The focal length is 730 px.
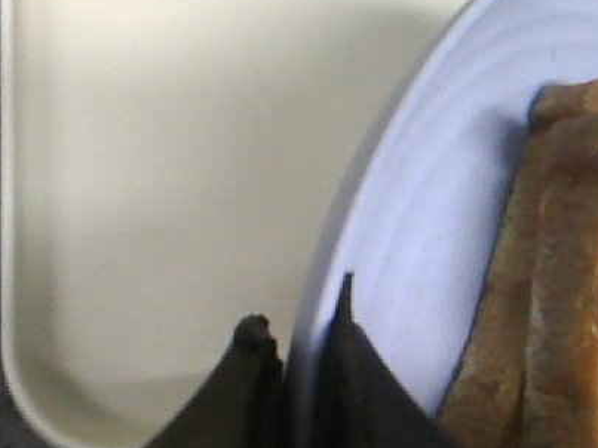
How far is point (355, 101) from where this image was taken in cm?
28.5

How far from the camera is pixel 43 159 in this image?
22.5cm

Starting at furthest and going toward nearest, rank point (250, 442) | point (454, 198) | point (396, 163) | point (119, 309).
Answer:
point (119, 309)
point (454, 198)
point (396, 163)
point (250, 442)

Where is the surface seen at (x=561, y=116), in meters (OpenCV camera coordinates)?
(0.063, -0.026, 0.174)

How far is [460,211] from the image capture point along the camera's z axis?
172mm

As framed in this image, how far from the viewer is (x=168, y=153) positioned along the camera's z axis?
24.5 centimetres

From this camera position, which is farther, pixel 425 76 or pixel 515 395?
pixel 515 395

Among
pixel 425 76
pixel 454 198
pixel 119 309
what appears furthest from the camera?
pixel 119 309

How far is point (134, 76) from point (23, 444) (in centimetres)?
11.9

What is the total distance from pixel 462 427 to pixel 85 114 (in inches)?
5.91

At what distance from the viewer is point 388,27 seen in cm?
30.1

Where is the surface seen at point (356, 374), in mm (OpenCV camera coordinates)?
(8, 20, 95)

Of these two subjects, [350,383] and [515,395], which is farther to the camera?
[515,395]

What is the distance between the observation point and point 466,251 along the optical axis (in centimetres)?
17.5

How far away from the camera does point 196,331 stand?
0.237 m

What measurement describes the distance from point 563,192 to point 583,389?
4.5cm

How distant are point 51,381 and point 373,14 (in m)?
0.188

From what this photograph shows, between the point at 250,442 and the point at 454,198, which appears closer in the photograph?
the point at 250,442

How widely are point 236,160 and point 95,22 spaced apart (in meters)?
0.065

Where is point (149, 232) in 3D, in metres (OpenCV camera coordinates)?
(-0.049, 0.003, 0.237)

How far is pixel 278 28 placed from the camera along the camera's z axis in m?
0.275

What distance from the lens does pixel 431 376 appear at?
16.8 cm

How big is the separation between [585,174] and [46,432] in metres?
0.155
